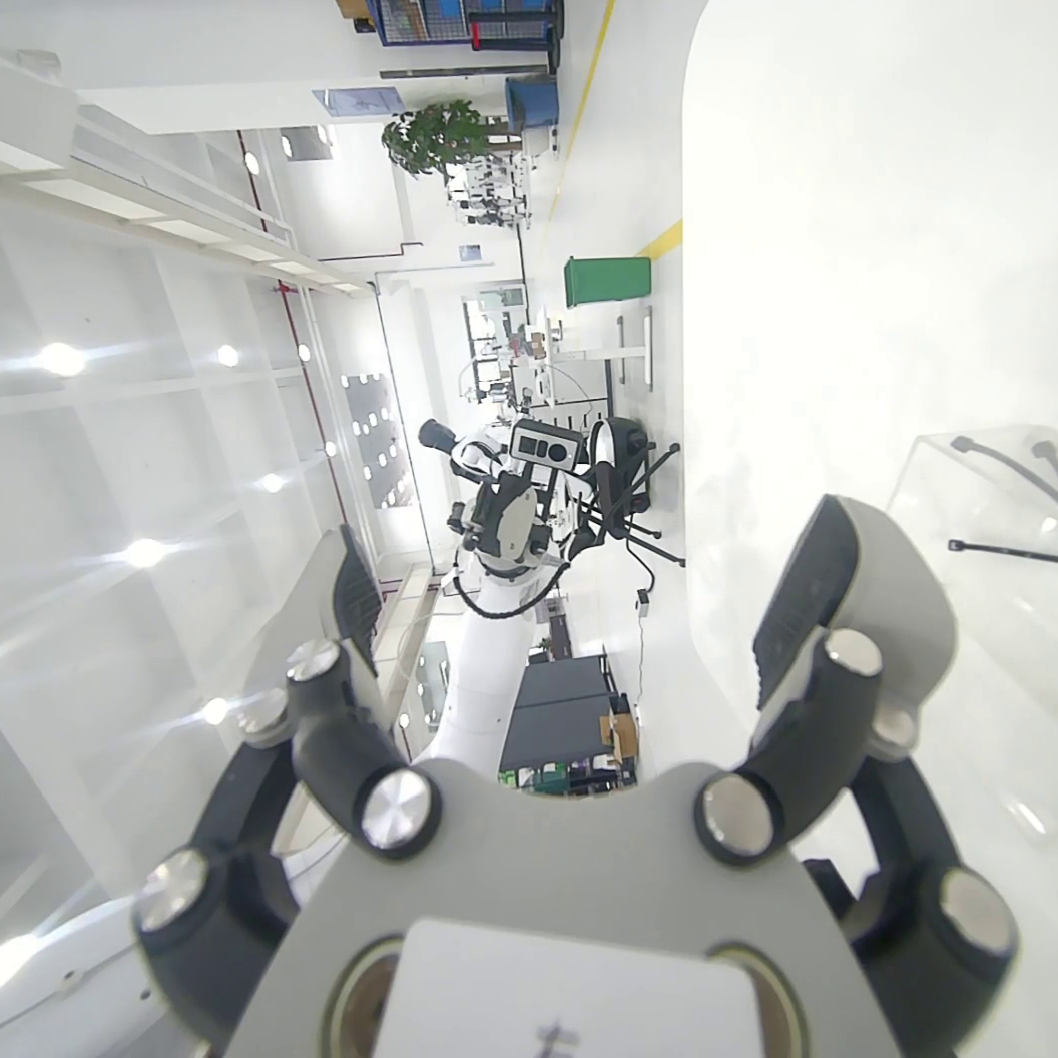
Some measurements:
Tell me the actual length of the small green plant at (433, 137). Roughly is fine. 1.0 m
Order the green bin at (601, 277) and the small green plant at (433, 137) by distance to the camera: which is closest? the green bin
